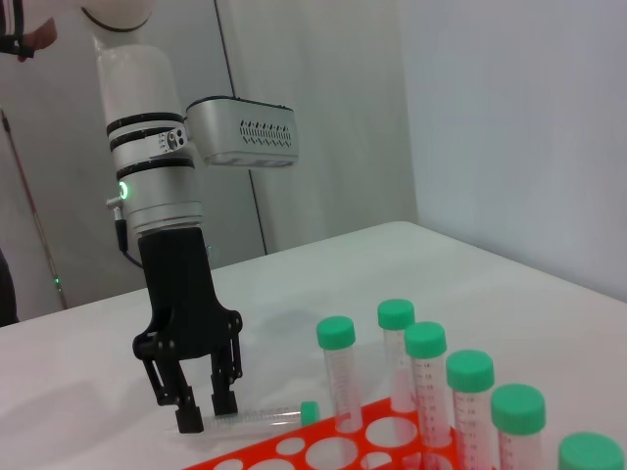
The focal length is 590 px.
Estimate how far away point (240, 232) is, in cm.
193.5
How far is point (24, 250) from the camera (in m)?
1.845
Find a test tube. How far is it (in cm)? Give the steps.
Location: (519, 410)
Endpoints: (496, 426), (543, 426)
Size in pixels = 543 - 496 = 47 px
True size ~ 1.7 cm
Depth = focal length * true size / size in pixels = 590 * 1.7 / 47 = 21.3 cm
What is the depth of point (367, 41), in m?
1.055
